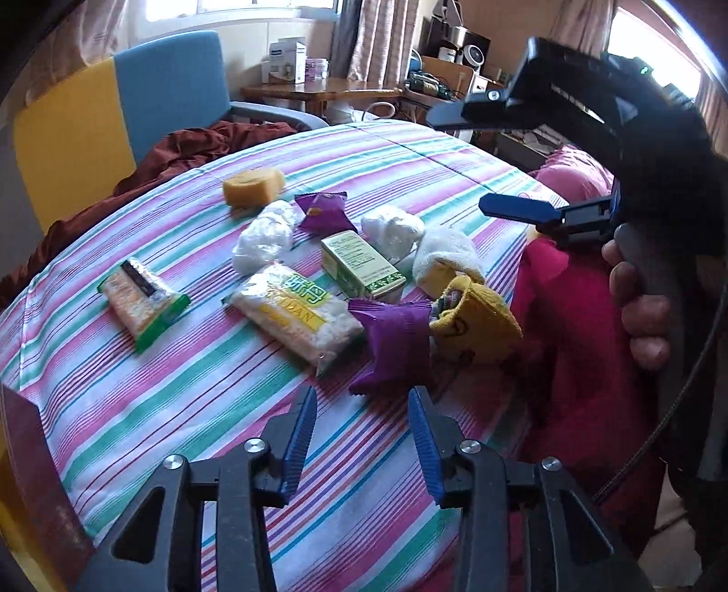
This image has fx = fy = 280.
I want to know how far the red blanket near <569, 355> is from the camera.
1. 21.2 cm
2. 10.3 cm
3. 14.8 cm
3
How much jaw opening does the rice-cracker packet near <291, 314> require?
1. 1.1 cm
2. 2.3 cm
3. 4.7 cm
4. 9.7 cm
3
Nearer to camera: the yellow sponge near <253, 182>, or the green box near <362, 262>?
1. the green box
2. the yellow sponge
1
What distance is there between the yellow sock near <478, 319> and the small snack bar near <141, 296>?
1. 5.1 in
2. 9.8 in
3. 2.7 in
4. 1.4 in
2
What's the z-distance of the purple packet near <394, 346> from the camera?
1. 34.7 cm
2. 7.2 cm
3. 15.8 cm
3
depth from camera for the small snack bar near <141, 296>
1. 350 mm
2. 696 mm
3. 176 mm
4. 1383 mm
3
